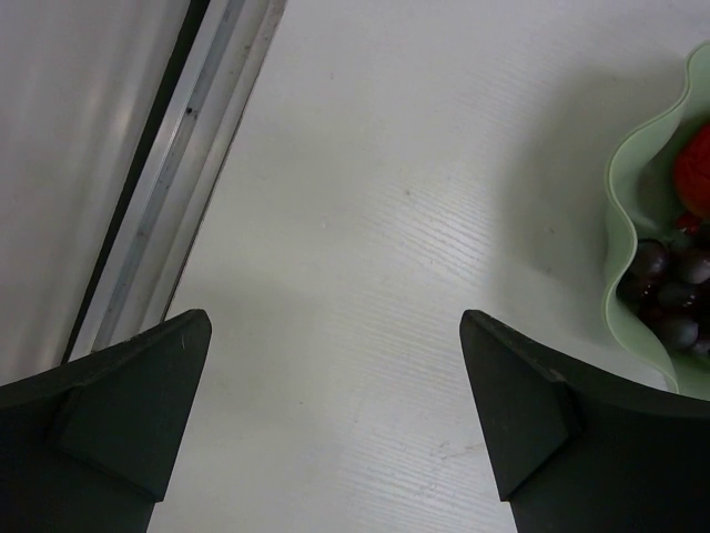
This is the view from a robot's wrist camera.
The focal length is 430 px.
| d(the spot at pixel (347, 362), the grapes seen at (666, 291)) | 0.19 metres. |
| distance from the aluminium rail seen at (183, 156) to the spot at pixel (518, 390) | 0.21 metres. |
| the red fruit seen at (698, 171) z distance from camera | 0.25 metres. |
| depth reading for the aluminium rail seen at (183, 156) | 0.24 metres. |
